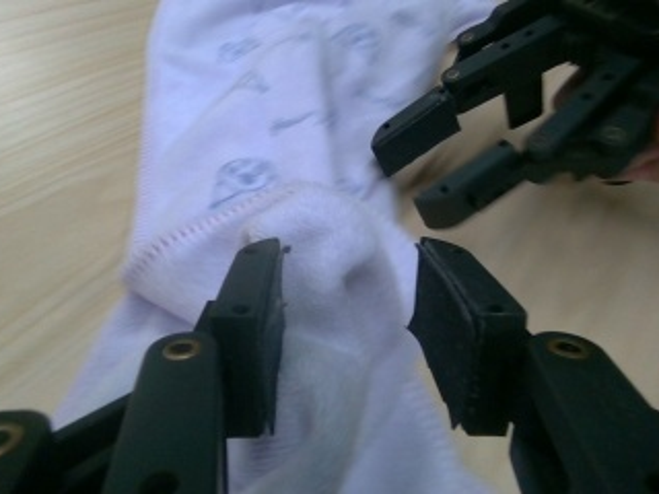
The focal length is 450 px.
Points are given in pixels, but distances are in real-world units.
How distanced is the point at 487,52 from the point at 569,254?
114 mm

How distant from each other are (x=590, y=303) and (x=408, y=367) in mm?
112

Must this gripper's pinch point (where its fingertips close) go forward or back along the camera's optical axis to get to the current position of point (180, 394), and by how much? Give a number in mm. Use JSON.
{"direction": "back", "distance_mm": 54}

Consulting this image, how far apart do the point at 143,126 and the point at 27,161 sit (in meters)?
0.051

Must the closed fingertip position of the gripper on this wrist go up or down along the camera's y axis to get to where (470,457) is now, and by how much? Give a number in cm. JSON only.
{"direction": "down", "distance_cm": 6.7}

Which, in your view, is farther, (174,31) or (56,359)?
(174,31)

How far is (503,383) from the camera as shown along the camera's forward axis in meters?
0.075

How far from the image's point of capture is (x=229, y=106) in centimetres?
20.9

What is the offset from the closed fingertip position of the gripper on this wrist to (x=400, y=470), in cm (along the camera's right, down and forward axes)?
(1.7, 5.9, 2.0)

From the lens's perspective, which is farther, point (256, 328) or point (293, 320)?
point (293, 320)

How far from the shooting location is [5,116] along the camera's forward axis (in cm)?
18.6

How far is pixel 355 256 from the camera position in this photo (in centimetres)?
11.4

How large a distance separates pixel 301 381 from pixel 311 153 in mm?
119

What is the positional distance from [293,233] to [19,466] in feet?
0.244

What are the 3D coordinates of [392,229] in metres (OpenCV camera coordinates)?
(0.029, -0.008, 0.208)

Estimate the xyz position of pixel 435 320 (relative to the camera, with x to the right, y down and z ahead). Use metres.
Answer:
(0.021, 0.014, 0.089)

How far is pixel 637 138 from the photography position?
6.30 inches

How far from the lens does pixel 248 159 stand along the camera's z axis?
0.622 ft

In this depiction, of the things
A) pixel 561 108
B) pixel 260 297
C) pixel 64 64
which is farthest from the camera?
pixel 64 64

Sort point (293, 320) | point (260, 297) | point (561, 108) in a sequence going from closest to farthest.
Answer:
point (260, 297) < point (293, 320) < point (561, 108)

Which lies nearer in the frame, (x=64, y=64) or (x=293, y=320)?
(x=293, y=320)

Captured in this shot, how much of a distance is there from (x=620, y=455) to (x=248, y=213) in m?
0.094

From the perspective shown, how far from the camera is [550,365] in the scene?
6.7 cm

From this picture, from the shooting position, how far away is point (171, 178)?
187 mm

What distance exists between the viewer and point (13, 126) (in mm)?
185

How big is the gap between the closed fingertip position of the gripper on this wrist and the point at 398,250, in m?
0.091

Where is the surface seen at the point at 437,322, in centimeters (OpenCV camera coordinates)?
(2.1, 1.4, 8.7)
